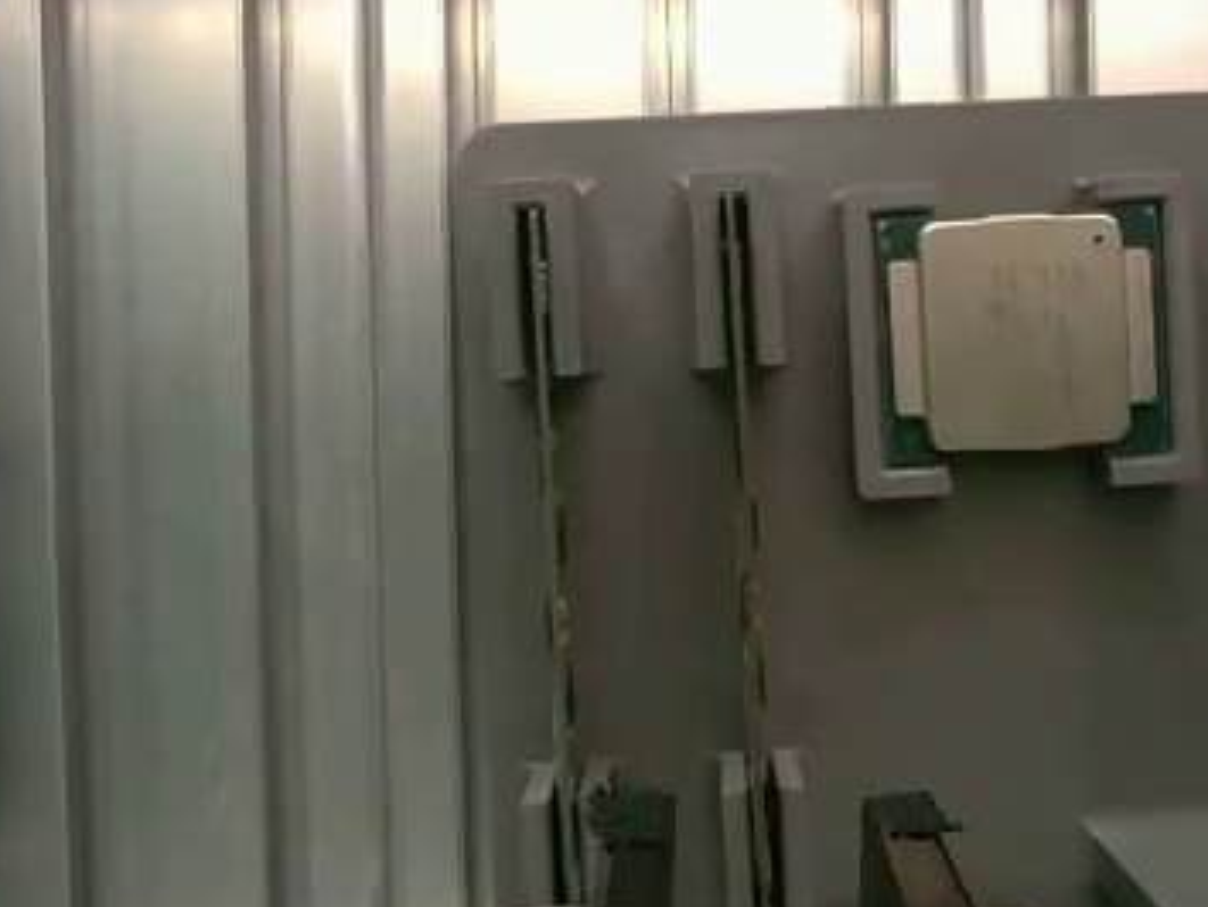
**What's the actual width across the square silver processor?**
About 38 mm

